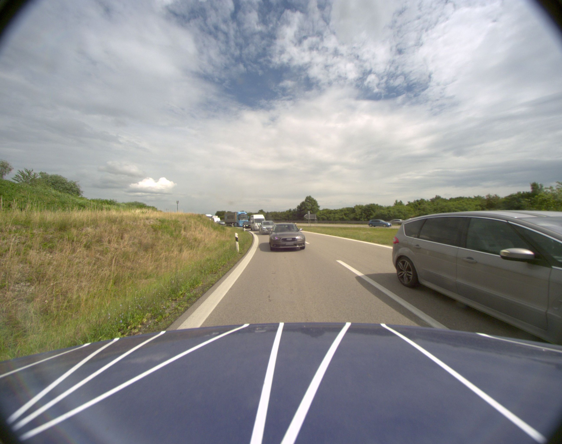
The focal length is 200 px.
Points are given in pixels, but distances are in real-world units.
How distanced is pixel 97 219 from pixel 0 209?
18.2 feet

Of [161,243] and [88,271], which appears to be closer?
[88,271]

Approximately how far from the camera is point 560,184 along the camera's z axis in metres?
10.8

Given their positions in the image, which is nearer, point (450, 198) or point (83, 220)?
point (83, 220)

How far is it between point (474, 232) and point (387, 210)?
68.8 meters

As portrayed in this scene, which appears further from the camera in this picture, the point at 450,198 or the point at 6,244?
the point at 450,198

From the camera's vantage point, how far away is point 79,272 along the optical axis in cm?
585

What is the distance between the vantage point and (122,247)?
835 centimetres

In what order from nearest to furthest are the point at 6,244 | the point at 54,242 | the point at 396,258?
the point at 396,258
the point at 6,244
the point at 54,242

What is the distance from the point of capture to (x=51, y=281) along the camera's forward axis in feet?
16.6

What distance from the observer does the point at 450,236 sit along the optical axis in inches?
135

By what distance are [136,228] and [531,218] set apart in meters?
21.6

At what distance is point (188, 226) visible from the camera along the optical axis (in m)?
16.8

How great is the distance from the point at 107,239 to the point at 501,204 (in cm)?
6954

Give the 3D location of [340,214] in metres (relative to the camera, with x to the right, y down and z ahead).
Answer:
(22.32, -3.85, 76.01)

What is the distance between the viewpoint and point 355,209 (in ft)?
247

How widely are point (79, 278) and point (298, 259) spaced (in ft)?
23.6

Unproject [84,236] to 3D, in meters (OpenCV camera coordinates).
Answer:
(-7.43, 0.47, 7.43)

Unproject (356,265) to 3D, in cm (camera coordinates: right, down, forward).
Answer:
(268, 149, 709)

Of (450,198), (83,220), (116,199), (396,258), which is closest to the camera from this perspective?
(396,258)

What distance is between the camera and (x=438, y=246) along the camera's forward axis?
4.02 m

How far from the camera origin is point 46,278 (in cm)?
506

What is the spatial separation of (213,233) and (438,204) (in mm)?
65872
